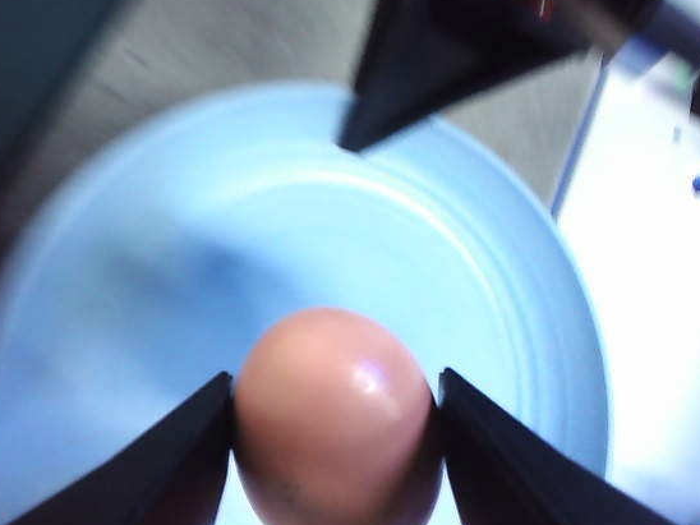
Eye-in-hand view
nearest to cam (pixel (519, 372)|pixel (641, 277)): pixel (519, 372)
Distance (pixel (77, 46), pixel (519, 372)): 27.9 centimeters
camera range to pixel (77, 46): 31.1 centimeters
